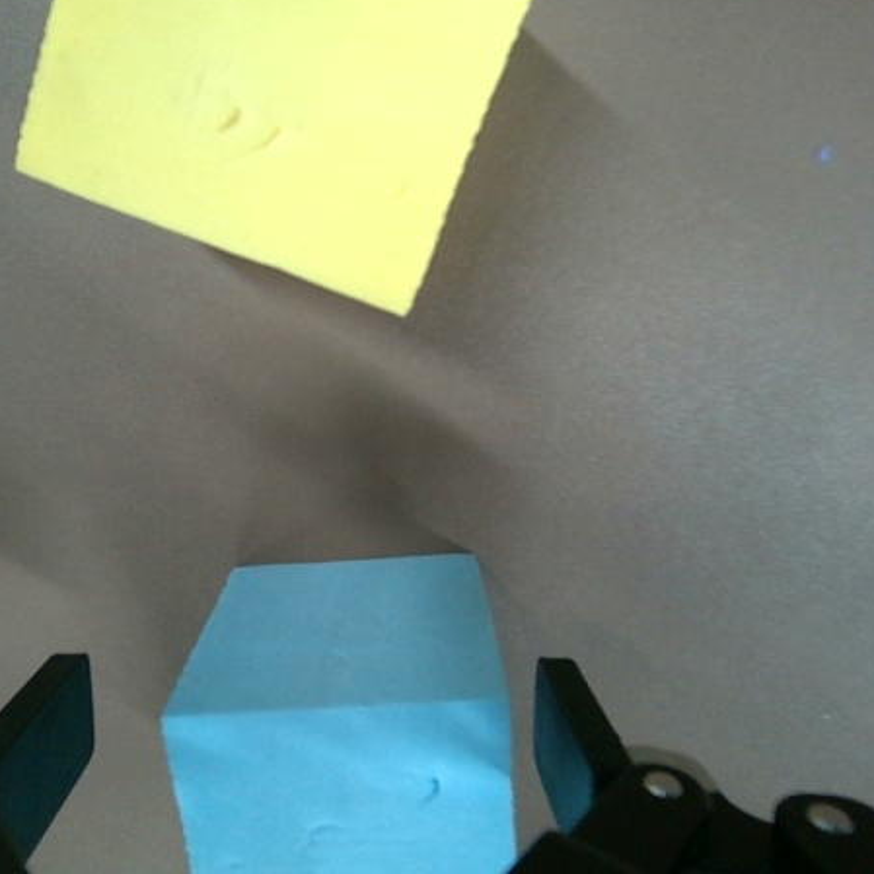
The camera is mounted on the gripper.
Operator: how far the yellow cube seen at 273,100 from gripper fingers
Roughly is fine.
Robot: About 12cm.
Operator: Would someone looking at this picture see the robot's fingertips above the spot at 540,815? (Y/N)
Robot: Y.
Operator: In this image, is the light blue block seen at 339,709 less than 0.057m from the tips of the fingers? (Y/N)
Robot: Y.
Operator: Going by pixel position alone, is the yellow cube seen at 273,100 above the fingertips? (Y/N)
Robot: Y.
